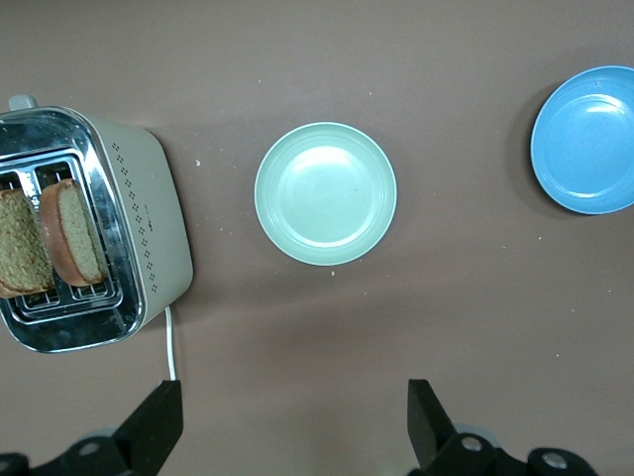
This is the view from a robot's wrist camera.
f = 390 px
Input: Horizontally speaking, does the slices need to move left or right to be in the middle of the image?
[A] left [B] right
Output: [B]
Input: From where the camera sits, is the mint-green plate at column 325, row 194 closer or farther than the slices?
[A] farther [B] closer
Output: [A]
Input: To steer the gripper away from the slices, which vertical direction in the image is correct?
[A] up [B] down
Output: [B]
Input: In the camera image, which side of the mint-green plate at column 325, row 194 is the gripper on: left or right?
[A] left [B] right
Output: [A]
